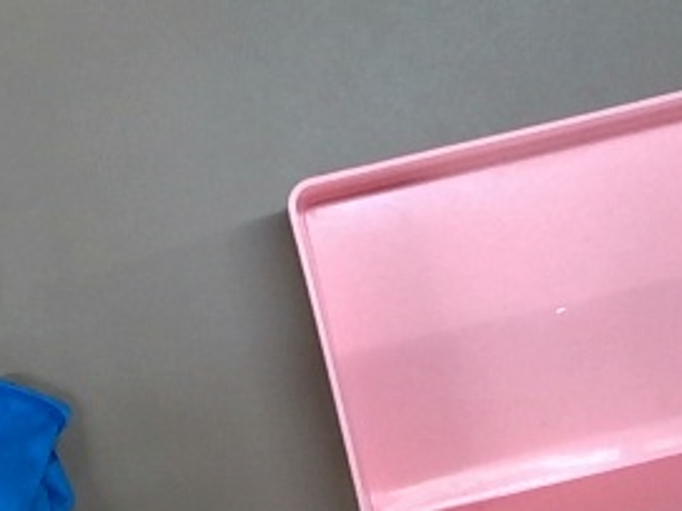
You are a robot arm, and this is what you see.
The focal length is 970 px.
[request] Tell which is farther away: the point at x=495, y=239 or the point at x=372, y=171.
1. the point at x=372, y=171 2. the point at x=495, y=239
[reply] 2
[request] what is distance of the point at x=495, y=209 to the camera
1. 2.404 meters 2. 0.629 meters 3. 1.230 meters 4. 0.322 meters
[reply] 2
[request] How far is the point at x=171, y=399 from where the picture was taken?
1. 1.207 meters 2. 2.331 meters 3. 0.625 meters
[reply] 3
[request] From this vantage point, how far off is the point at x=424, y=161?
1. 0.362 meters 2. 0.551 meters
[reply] 2
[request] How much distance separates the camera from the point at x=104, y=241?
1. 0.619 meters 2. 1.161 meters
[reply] 1
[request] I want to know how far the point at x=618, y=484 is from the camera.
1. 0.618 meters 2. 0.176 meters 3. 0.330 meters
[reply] 1
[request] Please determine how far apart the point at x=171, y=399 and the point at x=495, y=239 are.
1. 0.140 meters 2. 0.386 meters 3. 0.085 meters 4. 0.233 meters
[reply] 4
